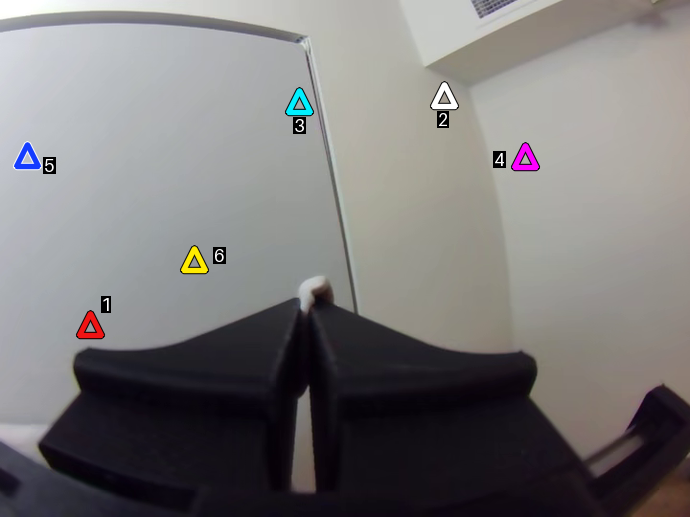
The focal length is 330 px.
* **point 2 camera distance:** 1195mm
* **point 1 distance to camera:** 438mm
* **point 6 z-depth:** 572mm
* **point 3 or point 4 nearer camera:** point 3
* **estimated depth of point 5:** 350mm
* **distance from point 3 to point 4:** 1072mm
